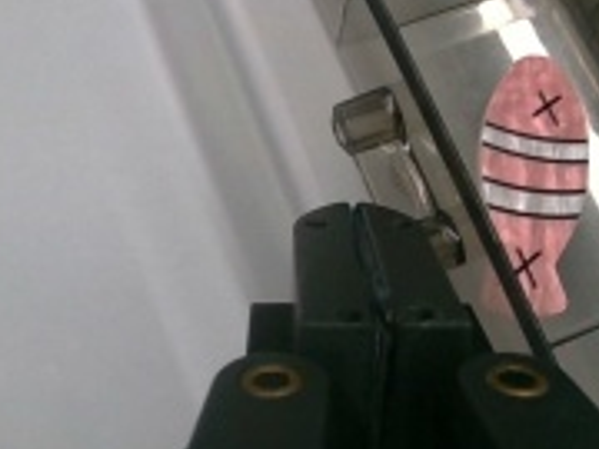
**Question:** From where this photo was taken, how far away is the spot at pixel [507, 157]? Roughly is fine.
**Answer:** 0.13 metres

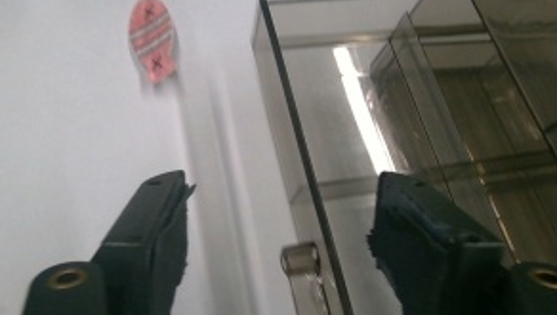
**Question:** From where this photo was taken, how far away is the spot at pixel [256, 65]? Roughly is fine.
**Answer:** 0.22 metres

